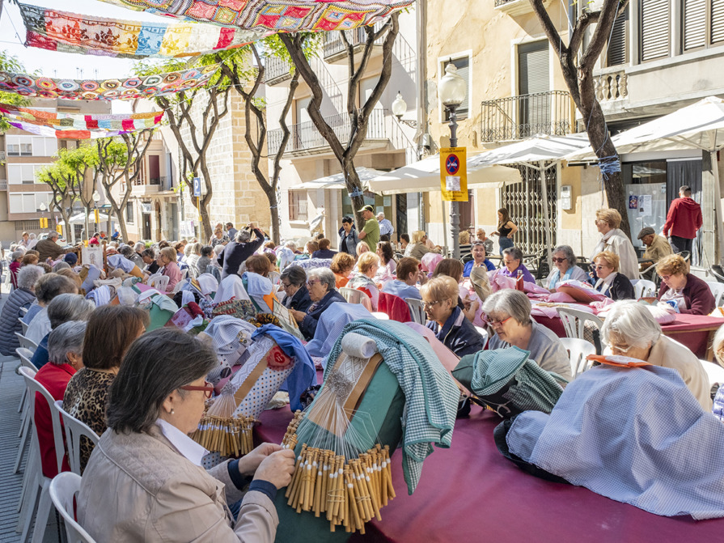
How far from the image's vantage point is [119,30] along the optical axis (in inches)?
348

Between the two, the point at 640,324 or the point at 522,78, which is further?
the point at 522,78

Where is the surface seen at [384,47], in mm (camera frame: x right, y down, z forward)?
(396, -3916, 12244)

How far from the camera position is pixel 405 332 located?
2309 millimetres

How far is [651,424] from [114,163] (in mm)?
44744

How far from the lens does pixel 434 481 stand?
8.26 ft

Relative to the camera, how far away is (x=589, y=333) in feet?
18.0

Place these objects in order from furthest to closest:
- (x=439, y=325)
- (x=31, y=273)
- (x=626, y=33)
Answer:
(x=626, y=33), (x=31, y=273), (x=439, y=325)

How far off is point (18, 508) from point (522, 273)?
5335mm

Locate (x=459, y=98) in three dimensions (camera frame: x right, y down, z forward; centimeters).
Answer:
(133, -237, 961)

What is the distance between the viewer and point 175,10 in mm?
7383

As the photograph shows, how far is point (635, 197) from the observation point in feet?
53.9

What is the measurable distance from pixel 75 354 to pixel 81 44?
6.34 metres

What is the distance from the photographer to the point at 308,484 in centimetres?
217

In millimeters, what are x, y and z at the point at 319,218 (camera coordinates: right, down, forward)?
(-1428, -1785, 23776)

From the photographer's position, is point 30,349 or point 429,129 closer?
point 30,349

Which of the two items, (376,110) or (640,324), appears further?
(376,110)

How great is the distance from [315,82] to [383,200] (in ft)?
41.0

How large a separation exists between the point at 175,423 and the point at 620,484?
4.89ft

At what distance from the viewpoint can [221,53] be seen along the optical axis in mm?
16659

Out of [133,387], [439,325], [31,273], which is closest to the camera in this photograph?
[133,387]

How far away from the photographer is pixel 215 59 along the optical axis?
17.4 metres

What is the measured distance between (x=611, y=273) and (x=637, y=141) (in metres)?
3.25
